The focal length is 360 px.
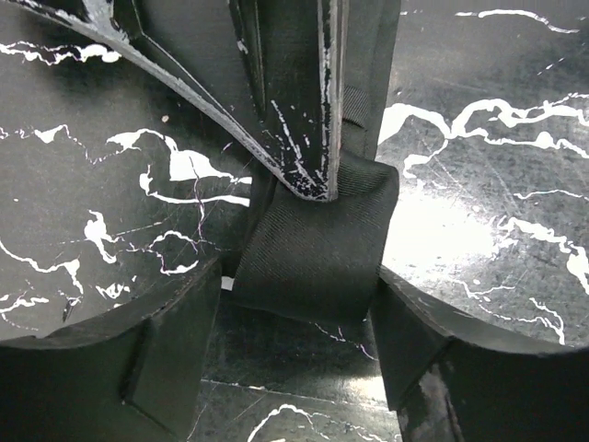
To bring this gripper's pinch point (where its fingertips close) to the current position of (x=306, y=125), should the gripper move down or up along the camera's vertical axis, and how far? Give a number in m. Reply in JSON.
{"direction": "up", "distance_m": 0.049}

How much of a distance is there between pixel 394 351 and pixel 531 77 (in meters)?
0.136

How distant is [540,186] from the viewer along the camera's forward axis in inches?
6.16

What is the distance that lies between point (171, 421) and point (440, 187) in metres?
0.133

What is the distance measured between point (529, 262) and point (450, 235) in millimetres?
37

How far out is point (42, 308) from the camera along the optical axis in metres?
0.152

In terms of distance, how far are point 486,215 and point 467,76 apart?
0.062 meters

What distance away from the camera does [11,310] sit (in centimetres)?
15.2

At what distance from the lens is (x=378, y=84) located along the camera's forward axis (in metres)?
0.155

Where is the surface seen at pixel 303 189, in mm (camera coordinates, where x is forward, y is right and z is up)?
(124, 3, 12)

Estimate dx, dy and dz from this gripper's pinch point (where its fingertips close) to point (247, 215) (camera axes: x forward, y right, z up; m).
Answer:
(0.005, -0.019, 0.023)

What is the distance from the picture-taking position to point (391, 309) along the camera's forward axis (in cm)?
11.5

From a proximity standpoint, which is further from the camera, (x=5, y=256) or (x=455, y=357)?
(x=5, y=256)

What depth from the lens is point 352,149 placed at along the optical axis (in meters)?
0.146

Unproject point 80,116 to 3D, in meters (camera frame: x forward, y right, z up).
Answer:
(0.154, -0.093, 0.047)

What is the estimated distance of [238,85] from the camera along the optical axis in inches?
4.12

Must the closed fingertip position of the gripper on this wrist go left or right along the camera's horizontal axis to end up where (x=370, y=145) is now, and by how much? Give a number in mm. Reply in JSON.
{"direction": "right", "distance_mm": 34}

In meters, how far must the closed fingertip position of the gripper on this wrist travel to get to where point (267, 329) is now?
0.028

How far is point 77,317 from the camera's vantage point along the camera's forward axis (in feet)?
0.499

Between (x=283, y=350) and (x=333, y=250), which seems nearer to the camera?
(x=333, y=250)

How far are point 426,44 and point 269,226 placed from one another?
110 mm

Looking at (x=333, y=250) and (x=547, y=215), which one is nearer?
(x=333, y=250)

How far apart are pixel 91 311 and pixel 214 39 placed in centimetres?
12.2

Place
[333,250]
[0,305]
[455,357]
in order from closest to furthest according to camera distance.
1. [455,357]
2. [333,250]
3. [0,305]

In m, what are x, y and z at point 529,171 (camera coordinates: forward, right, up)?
(0.157, 0.103, 0.023)

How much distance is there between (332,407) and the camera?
15.3 centimetres

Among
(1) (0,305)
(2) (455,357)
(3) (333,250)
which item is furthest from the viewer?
(1) (0,305)
